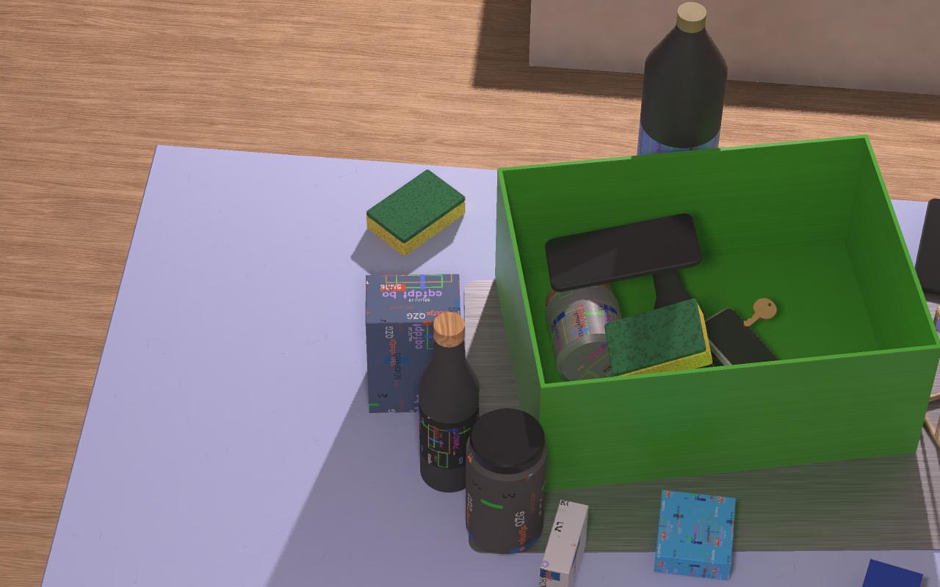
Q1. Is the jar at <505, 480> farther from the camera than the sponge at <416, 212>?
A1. No

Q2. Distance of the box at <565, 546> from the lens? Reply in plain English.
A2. Close to 2.24 metres.

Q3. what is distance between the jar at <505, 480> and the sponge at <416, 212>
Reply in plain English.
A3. Estimated: 0.47 metres.

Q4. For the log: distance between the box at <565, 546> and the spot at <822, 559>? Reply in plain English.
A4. Best guess: 0.27 metres.

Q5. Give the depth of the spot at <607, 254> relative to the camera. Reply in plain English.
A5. 2.42 metres or so.

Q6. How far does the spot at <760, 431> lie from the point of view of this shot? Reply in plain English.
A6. It's 2.34 metres away.

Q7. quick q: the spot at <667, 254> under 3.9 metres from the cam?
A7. Yes

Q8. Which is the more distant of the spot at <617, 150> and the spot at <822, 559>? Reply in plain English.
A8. The spot at <617, 150> is further away.

